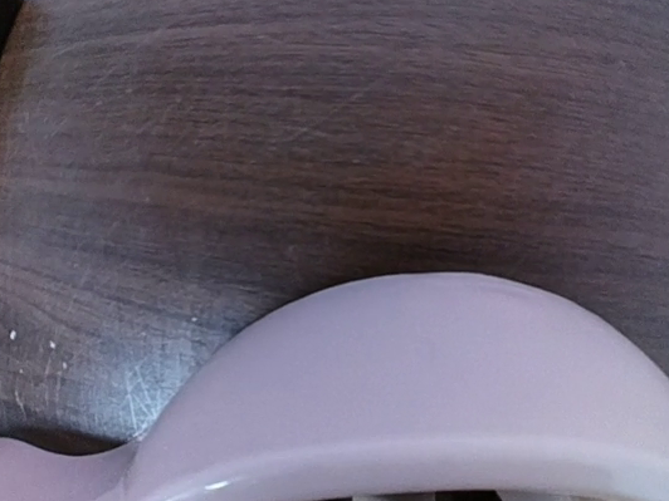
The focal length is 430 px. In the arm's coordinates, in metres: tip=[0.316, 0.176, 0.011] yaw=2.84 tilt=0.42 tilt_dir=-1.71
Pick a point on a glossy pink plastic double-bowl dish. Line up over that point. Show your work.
Glossy pink plastic double-bowl dish: pixel (382, 387)
Going straight down, the gripper lands at: (395, 456)
Error right in the picture ≈ 0.001 m
Error up in the picture ≈ 0.033 m
Picture right, in the arm's axes = (cos(yaw), sin(yaw)) = (cos(2.84), sin(2.84)) = (-0.955, 0.297)
Picture up, in the arm's axes = (-sin(yaw), cos(yaw)) = (-0.297, -0.955)
Move = error right · picture right + error up · picture up = 0.001 · (-0.955, 0.297) + 0.033 · (-0.297, -0.955) = (-0.011, -0.031) m
Goal = tip + move = (0.316, 0.176) + (-0.011, -0.031) = (0.305, 0.145) m
Distance to move = √((-0.011)² + (-0.031)²) = 0.033 m
Lined up before the move (within 0.02 m)? 0.033 ≥ 0.02, so no
